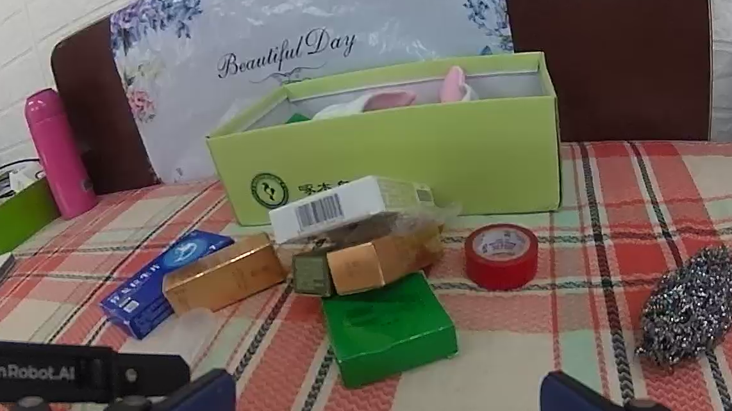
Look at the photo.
With the camera unmoved, the horizontal direction the brown box @ [243, 268] must move in to be centred is right.
Since the tape roll @ [500, 251] won't move, the brown box @ [243, 268] must go to the right in the image to meet it.
Horizontal move in the image needed to bring the tape roll @ [500, 251] to the blue medicine carton @ [140, 306]: left.
